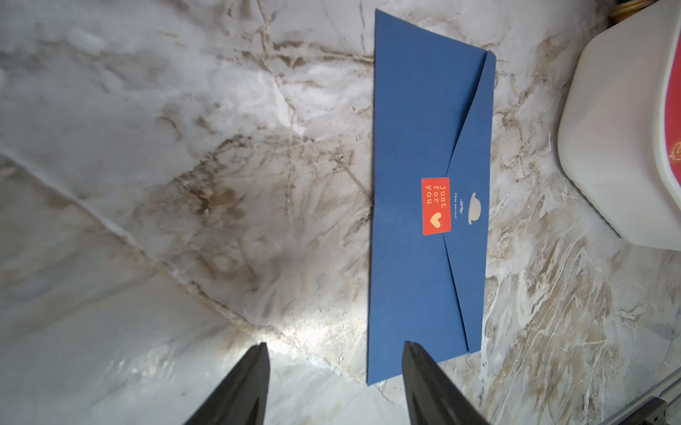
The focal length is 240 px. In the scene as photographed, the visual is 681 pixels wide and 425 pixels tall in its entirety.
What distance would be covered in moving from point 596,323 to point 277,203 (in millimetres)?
388

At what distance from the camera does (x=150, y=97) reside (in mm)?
103

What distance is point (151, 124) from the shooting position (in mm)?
104

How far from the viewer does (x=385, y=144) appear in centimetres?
15.1

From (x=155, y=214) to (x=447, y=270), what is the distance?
7.18 inches

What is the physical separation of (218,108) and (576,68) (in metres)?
0.329

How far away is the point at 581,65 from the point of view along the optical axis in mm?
224

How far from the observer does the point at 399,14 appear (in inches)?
6.01

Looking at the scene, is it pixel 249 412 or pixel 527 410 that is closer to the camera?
pixel 249 412

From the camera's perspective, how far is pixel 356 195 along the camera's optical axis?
0.145m

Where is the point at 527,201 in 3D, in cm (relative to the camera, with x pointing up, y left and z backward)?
(1.5, -17.2, -21.4)

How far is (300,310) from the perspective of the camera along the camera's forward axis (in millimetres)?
134

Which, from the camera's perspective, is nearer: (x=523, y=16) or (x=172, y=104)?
(x=172, y=104)

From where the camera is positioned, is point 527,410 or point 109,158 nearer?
point 109,158

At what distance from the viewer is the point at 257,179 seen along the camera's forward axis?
12.2 centimetres

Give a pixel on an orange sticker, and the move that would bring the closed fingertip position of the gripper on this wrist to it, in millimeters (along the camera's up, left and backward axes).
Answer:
(435, 206), offset (59, -71, -74)

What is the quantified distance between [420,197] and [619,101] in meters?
0.171

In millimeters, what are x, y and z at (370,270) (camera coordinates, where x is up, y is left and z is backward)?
(-30, -22, -152)
